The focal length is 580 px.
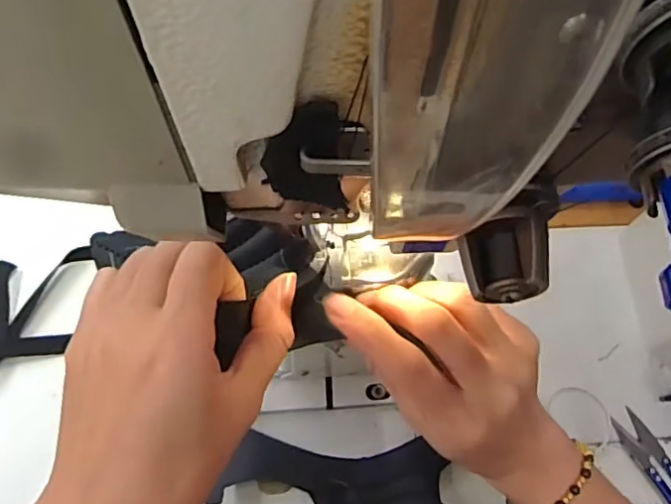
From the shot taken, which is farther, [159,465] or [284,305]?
[284,305]

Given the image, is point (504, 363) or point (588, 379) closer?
point (504, 363)

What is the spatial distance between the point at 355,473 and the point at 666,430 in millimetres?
248

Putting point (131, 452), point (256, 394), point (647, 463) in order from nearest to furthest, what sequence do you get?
1. point (131, 452)
2. point (256, 394)
3. point (647, 463)

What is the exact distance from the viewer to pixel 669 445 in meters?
0.422

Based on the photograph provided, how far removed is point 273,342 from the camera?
9.18 inches

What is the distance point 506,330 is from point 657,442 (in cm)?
26.9

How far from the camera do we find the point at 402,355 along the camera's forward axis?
0.223 meters

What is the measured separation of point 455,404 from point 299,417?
0.708 ft

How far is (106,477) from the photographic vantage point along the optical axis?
0.206 m

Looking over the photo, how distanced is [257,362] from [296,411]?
0.204m

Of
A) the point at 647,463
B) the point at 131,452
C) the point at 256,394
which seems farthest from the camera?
the point at 647,463

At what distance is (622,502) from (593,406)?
133mm

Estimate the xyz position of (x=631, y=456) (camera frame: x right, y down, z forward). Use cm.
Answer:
(22.3, 15.5, 41.4)

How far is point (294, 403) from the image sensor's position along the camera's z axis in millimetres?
418

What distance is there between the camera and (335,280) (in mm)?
268

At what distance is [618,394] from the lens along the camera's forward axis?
43.8 centimetres

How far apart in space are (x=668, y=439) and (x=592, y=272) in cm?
14.3

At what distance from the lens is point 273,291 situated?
9.64 inches

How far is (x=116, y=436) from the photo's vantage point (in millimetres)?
206

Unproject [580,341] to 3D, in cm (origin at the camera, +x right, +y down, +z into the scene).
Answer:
(19.8, 7.4, 45.3)

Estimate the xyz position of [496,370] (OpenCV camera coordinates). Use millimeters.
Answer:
(68, 50, 237)

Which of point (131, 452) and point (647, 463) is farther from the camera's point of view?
point (647, 463)
